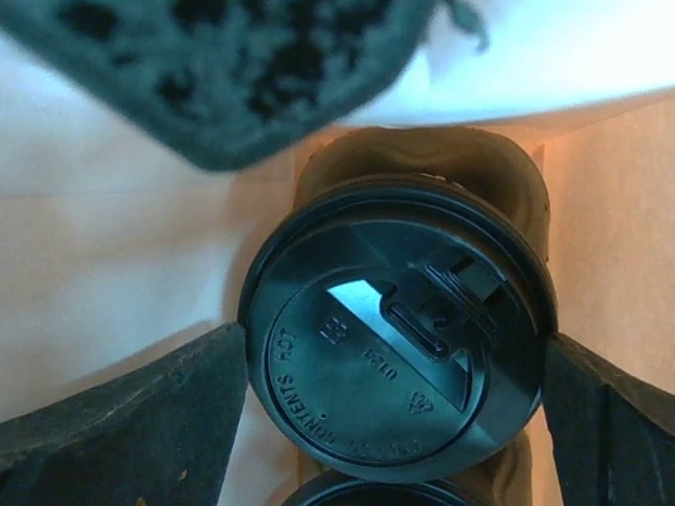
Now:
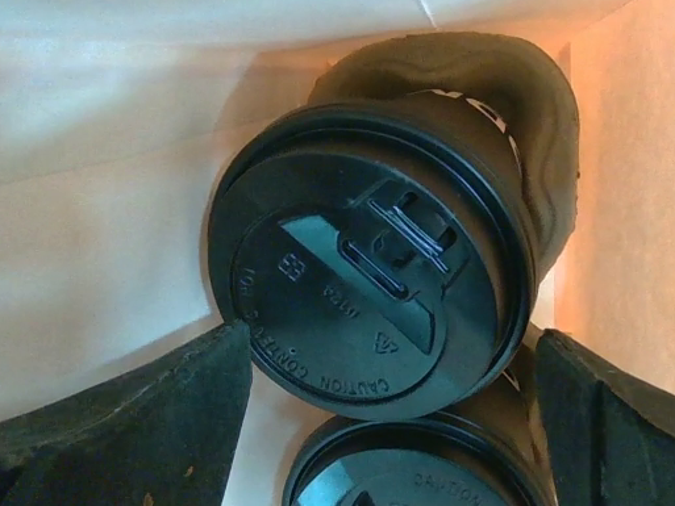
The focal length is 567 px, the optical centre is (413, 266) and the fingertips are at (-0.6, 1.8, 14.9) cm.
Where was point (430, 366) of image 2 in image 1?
[462, 425]
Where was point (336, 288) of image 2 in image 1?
[375, 350]
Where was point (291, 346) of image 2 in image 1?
[321, 411]
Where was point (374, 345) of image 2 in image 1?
[408, 405]
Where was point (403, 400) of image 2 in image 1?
[429, 461]
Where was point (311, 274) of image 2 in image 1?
[352, 336]
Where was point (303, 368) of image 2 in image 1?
[331, 434]
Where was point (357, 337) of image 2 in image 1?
[391, 398]
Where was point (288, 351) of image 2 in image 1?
[318, 417]
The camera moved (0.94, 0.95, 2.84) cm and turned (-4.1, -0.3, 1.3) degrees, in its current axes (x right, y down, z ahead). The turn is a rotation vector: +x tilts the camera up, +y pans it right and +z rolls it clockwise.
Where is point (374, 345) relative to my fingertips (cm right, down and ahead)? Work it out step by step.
Match in image 1: (408, 405)
Lens distortion: small
Corrected for the turn = (408, 405) rotated by (4.1, 0.3, -1.3) degrees = (414, 363)
Disparity in x = 414 - 374 = 40 px
Pixels from centre = 414 - 413 = 1 px
Depth = (focal length × move right - pixels from centre × move ahead) / disparity = (567 × 0.94 - 1 × 2.84) / 40 = (532.98 - 2.84) / 40 = 530.14 / 40 = 13.3 cm
Right of the camera = (x - centre x) × depth / focal length = (374 - 413) × 13.3 / 567 = -0.9 cm
Down from the camera = (y - centre y) × depth / focal length = (345 - 266) × 13.3 / 567 = 1.9 cm
Offset = (right, down, depth) - fingertips = (-0.9, 1.9, 13.3) - (-0.6, 1.8, 14.9) = (-0.3, 0.1, -1.6) cm
Is that point where the fingertips would close? maybe
